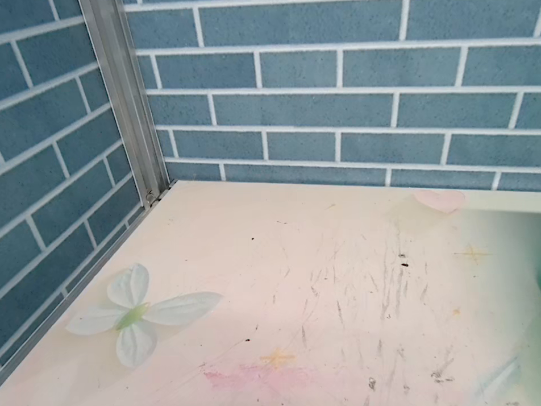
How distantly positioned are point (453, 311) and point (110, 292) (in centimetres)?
28.8

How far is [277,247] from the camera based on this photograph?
0.368 meters

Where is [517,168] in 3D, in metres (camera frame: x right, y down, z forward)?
(0.288, -0.034, 0.436)

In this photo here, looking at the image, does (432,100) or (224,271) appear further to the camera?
(432,100)

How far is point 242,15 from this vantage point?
442 millimetres

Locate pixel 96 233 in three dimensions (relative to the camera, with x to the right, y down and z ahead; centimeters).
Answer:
(-19.9, 3.7, 45.4)

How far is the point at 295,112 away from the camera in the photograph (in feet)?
1.557

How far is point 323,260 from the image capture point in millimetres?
343

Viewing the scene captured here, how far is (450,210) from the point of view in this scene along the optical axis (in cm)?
38.9

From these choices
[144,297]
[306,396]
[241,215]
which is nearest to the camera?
[306,396]

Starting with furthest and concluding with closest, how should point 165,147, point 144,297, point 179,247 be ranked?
point 165,147 > point 179,247 > point 144,297

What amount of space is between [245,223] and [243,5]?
0.214m

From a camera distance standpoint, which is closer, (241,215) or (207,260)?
(207,260)

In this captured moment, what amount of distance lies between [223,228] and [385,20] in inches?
10.05

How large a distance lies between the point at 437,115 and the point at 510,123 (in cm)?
7.7

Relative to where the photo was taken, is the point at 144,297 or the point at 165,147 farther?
the point at 165,147

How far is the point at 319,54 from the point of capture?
438 millimetres

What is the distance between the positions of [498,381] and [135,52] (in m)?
0.489

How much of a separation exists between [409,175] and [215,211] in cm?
23.9

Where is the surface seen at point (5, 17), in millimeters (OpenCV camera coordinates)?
(-223, -143, 366)

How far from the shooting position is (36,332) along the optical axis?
33.2 cm

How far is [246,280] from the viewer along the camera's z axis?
33.1 centimetres

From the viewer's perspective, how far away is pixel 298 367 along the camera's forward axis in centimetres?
24.9
